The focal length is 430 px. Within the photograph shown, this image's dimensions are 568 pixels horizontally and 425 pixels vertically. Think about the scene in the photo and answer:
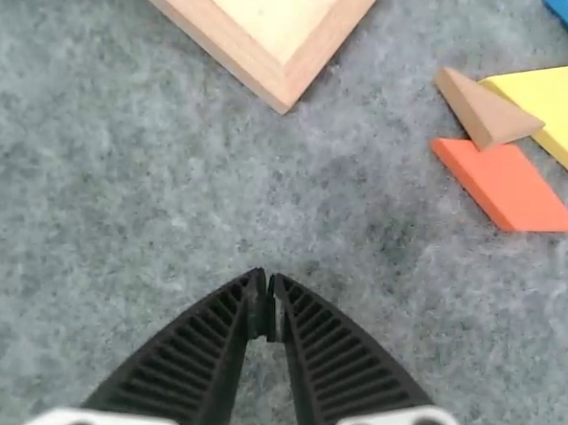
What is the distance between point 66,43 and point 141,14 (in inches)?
0.93

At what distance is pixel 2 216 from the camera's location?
12.0 cm

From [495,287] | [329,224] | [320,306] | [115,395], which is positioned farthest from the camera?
[495,287]

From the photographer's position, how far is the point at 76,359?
0.408 ft

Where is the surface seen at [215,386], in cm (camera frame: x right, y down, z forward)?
(-1.4, 3.4, 8.7)

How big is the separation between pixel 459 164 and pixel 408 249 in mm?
37

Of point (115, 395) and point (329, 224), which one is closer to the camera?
point (115, 395)

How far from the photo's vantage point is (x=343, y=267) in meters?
0.152

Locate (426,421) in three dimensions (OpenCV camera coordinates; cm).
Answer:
(2.5, 3.6, 7.6)

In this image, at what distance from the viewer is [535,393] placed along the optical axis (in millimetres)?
177

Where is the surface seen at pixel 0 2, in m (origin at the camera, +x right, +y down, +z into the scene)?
(-0.080, -0.059, 0.122)

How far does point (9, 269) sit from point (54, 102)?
4.8 cm

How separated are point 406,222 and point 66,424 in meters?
0.125

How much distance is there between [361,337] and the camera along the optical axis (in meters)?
0.098

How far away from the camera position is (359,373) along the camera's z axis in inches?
3.46

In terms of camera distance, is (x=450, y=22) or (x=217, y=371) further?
(x=450, y=22)

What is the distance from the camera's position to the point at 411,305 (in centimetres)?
16.0

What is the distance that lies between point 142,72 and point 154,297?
0.068 metres

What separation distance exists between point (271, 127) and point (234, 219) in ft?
0.110

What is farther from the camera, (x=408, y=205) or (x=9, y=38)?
(x=408, y=205)

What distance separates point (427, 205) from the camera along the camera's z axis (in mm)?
165

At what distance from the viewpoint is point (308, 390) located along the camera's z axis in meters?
0.086

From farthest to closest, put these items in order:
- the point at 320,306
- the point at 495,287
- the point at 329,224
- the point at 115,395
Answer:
the point at 495,287 > the point at 329,224 > the point at 320,306 > the point at 115,395
